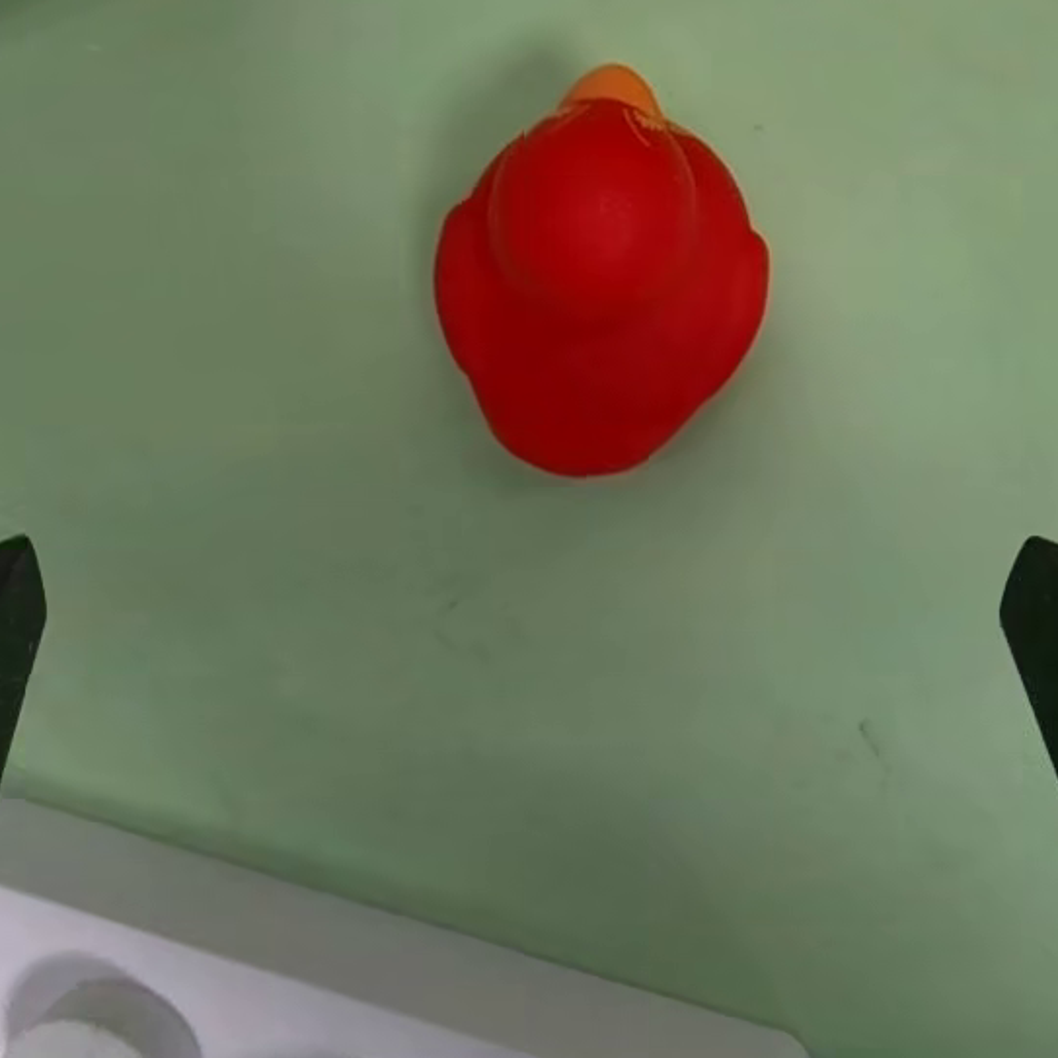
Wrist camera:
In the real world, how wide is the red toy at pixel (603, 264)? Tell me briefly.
Maybe 1.8 inches.
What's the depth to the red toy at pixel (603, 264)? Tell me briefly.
Around 6.2 inches.
